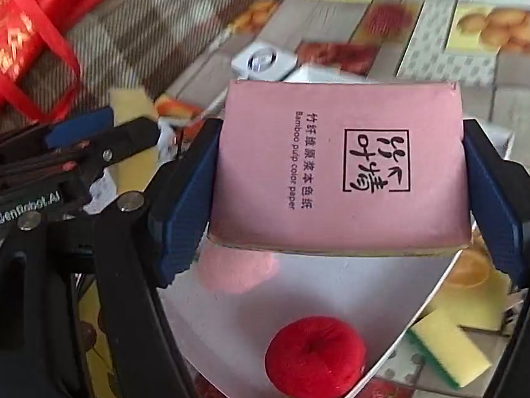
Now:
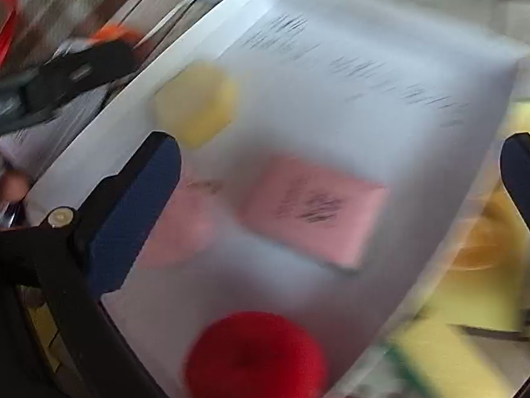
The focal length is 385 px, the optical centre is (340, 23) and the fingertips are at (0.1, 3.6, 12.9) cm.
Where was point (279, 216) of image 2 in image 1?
[328, 248]
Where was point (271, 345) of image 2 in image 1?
[328, 338]
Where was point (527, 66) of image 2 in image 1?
[511, 143]
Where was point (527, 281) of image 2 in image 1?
[505, 294]
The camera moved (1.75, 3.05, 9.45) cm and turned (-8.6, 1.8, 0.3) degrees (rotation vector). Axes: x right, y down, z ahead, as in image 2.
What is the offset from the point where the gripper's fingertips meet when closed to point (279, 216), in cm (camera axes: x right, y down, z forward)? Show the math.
Same point in image 1: (328, 248)
Lens distortion: too large to triangulate
Depth ~ 18.9 cm
Right of the camera ~ -3.3 cm
Down from the camera ~ 10.5 cm
Offset = (right, down, depth) - fingertips = (-3.3, 10.5, 18.9) - (0.1, 3.6, 12.9) = (-3.4, 6.9, 6.0) cm
Is that point where the fingertips would close? no
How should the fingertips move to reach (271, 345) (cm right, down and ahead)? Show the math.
Same point in image 1: (328, 338)
Lens distortion: too large to triangulate
Depth ~ 12.2 cm
Right of the camera ~ -3.0 cm
Down from the camera ~ 14.1 cm
Offset = (right, down, depth) - fingertips = (-3.0, 14.1, 12.2) - (0.1, 3.6, 12.9) = (-3.1, 10.5, -0.7) cm
Is that point where the fingertips would close? no
